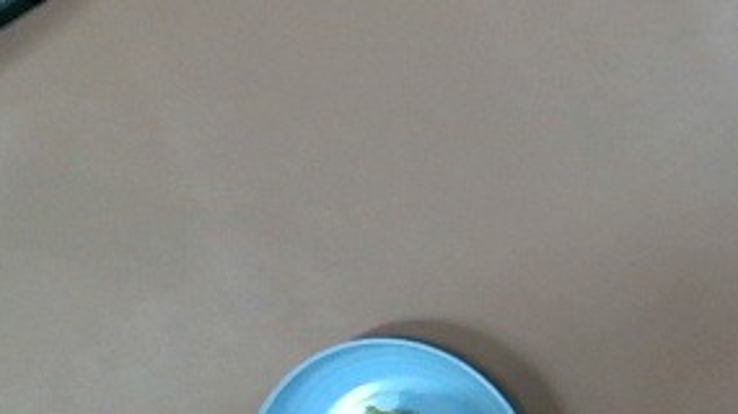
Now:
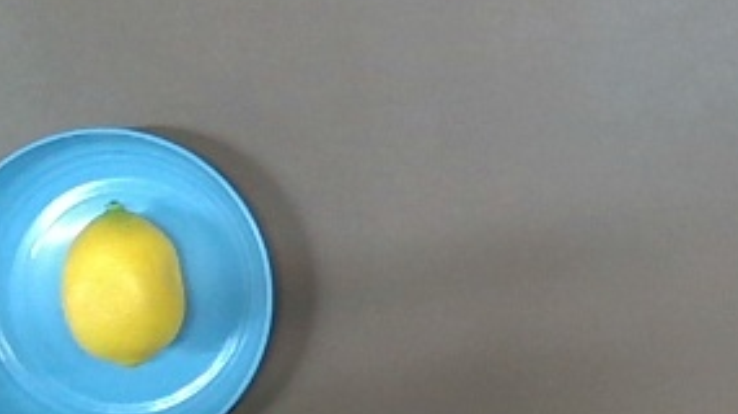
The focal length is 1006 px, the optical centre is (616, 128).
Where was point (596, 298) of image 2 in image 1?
out of view
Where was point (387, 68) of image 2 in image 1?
[564, 205]
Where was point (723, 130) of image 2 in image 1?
out of view
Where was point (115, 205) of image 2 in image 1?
[371, 410]
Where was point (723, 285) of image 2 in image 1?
out of view
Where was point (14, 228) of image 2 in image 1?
out of view
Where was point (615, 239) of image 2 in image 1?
out of view
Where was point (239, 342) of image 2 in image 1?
out of view
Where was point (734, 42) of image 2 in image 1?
out of view
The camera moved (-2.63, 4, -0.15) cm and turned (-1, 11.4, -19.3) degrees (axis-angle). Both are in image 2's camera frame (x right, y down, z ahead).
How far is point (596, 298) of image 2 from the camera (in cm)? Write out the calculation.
Match in image 1: out of view, so can't triangulate
Depth by eye ≈ 61.2 cm
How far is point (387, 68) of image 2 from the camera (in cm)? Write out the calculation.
Match in image 1: (564, 205)
Lens distortion: small
Without the rotation = (564, 205) rotated by (1, -11.4, 19.3) degrees = (342, 133)
Parallax in y = 133 - 68 = 65 px
Pixels from centre = 133 - 128 = 5 px
Depth = (focal length * move down - pixels from centre * move ahead) / parallax = (1006 * 4 - 5 * (-0.15)) / 65 = (4024 - (-0.75)) / 65 = 4024.75 / 65 = 61.9 cm
